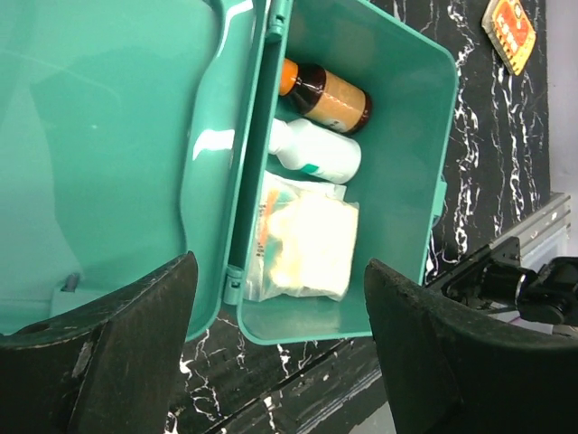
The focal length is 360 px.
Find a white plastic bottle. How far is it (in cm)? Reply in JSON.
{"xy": [308, 148], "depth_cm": 30.4}
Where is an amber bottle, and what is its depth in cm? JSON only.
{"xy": [320, 95], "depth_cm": 30.1}
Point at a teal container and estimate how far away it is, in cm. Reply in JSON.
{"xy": [139, 106], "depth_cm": 19.4}
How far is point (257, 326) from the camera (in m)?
0.22
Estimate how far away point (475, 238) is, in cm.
53.3
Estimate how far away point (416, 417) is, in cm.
9.0
